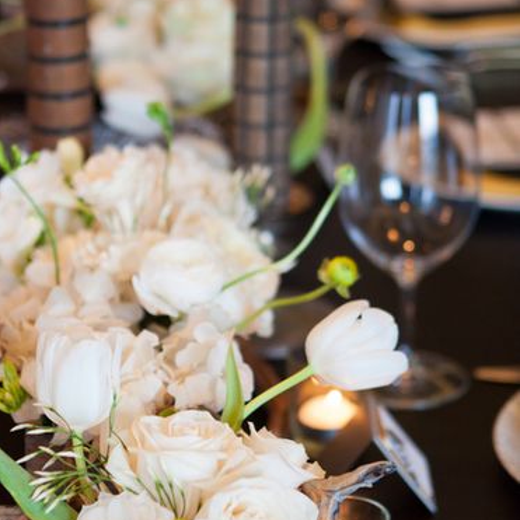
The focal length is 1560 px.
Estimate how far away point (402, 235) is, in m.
1.19
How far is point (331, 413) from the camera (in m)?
0.99
